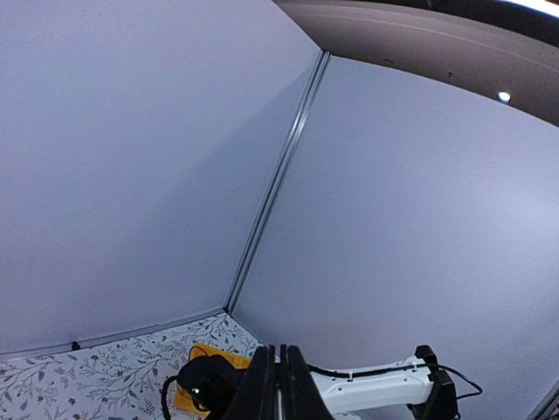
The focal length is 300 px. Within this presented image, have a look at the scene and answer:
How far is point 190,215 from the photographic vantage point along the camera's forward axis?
74.7 centimetres

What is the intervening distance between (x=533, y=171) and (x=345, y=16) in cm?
255.5

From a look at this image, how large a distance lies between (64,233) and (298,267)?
2.143 ft

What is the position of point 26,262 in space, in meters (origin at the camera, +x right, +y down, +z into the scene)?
(-0.495, 0.113, 0.438)

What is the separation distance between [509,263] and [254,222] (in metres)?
0.763

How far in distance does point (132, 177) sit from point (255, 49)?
42.6cm

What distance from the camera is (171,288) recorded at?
790 millimetres

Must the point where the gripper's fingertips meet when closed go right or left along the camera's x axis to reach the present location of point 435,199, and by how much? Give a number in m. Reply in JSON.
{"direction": "right", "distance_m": 0.402}

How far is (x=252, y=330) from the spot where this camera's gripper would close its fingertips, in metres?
0.978

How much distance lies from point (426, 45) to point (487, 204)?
238.4 cm

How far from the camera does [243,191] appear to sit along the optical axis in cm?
86.7

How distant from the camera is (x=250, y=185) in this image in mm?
879

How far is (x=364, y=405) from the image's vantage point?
0.331m

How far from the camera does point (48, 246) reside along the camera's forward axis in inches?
18.51

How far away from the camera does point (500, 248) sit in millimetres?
580

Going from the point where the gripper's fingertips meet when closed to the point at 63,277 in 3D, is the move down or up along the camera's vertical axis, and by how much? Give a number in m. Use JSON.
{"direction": "down", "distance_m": 0.103}

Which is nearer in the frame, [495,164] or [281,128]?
[495,164]

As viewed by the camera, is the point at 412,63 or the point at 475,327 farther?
the point at 412,63

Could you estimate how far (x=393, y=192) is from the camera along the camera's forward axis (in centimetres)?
75.0

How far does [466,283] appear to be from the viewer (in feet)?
2.041

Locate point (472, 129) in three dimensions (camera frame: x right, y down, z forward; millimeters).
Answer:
(497, -193, 631)

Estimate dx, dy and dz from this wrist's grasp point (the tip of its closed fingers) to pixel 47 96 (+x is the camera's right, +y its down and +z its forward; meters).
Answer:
(-0.385, -0.235, 0.281)

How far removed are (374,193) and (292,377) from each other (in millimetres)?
759

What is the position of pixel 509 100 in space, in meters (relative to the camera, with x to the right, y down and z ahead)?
(2.377, -1.078, 2.270)

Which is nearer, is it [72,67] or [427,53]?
[72,67]

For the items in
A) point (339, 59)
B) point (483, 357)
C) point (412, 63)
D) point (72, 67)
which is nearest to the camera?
point (72, 67)

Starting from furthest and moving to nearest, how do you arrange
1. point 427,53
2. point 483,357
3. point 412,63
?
point 412,63
point 427,53
point 483,357
